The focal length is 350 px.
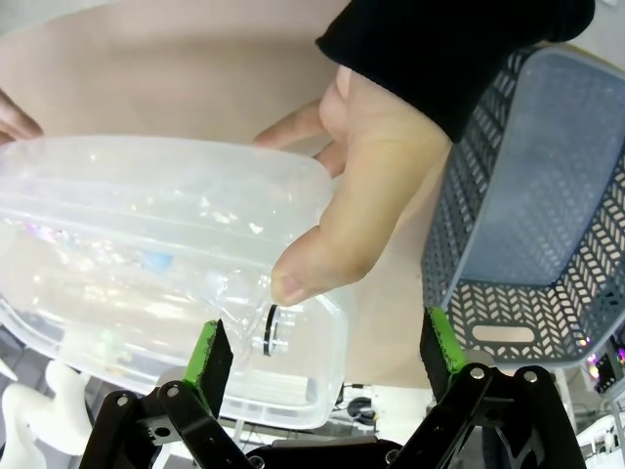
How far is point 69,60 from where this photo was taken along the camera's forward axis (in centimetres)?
27.7

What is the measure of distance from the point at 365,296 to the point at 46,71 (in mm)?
483

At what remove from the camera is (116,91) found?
301 millimetres

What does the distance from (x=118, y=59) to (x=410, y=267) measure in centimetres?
39.4

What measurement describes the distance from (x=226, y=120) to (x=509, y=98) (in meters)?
0.245

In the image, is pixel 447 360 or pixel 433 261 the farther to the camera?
pixel 433 261

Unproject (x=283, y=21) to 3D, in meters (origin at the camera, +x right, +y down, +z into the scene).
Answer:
(-0.024, -0.181, 0.252)

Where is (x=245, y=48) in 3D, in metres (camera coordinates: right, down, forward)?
(-0.058, -0.166, 0.269)

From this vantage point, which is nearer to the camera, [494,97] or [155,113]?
[494,97]

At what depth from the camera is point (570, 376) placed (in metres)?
1.592

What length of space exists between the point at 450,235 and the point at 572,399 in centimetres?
204.7

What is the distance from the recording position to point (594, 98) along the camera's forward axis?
0.243 metres

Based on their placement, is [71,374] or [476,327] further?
[71,374]

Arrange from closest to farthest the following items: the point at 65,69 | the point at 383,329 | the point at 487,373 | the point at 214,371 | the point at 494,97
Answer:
the point at 487,373 < the point at 214,371 < the point at 494,97 < the point at 65,69 < the point at 383,329

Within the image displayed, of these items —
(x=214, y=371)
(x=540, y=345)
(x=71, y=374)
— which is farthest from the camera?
(x=71, y=374)

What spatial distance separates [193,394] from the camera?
0.095 meters

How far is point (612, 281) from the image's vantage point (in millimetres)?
285

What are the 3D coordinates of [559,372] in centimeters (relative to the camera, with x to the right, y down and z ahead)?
(128.1, 67.9, 143.5)

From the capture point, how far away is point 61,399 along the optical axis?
62.6 centimetres

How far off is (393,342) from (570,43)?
1.486ft

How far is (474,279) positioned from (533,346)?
0.113m

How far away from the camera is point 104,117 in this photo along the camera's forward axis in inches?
12.65

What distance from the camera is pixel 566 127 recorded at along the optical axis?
0.270 meters
